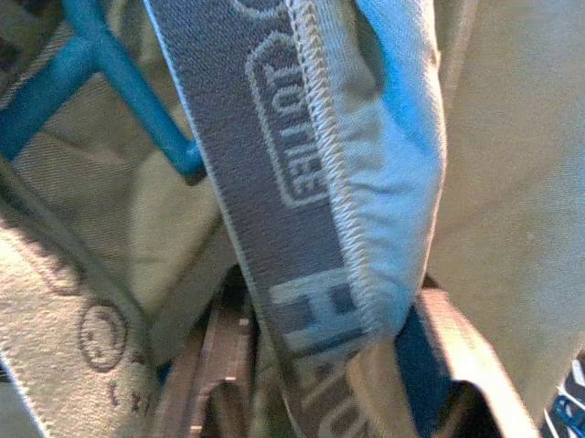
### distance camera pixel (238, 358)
approx. 7.2 cm

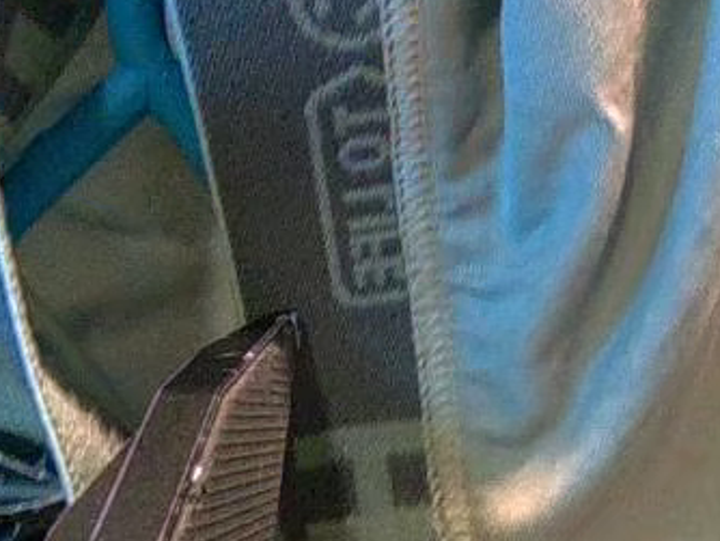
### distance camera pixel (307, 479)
approx. 11.5 cm

